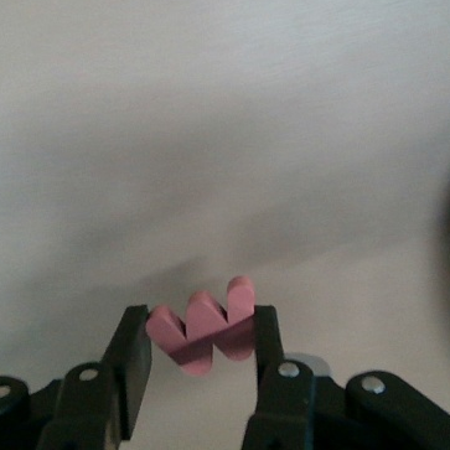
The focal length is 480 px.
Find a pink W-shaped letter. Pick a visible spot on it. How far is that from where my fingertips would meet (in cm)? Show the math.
Where the fingertips would meet: pixel (200, 329), depth ~ 16.4 cm
Pink W-shaped letter: pixel (203, 332), depth ~ 14.9 cm
Ahead = object depth - fingertip depth = 14.9 - 16.4 = -1.5 cm
Right of the fingertips ~ 0.2 cm
Down from the fingertips ~ -0.4 cm
Total distance = sqrt(ahead**2 + right**2 + down**2) = sqrt((-1.5)**2 + 0.2**2 + (-0.4)**2) = 1.6 cm
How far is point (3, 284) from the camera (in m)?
0.209
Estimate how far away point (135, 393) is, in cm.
13.3
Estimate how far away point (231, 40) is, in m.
0.196
